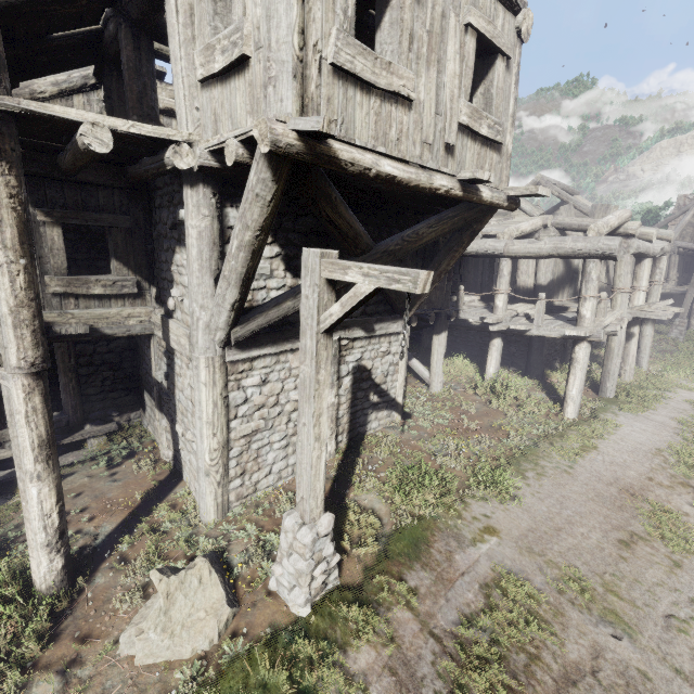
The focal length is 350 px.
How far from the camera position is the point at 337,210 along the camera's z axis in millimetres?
4801

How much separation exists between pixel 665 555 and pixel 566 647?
8.59 feet

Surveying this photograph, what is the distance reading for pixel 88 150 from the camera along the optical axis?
3980 millimetres

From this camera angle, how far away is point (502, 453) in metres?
8.01

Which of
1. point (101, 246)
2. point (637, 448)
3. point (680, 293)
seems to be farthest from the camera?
point (680, 293)

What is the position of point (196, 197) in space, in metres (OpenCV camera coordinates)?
(-2.15, -2.13, 4.96)

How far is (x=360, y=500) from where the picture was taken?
6715 millimetres

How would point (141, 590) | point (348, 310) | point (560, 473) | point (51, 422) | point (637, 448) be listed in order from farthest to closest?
point (637, 448), point (560, 473), point (141, 590), point (51, 422), point (348, 310)

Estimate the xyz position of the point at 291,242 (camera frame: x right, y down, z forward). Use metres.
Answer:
(-1.00, -1.88, 6.22)

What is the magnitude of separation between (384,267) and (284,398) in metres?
4.32

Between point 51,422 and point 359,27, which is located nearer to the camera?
point 51,422

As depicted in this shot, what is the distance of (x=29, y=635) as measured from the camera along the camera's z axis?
4.40m

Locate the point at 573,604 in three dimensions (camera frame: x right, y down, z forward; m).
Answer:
(3.04, 3.46, 4.67)

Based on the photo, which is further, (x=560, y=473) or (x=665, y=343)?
(x=665, y=343)

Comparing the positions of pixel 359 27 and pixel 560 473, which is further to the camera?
pixel 560 473

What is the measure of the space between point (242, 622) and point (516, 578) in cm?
388

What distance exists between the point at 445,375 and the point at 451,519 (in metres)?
6.74

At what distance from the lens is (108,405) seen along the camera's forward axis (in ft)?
30.1

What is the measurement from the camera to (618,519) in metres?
6.05

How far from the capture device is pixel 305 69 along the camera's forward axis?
11.3 ft

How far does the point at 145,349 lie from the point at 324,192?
6.29m

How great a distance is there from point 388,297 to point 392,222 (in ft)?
5.65

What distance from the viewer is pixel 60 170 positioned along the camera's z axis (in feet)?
18.6
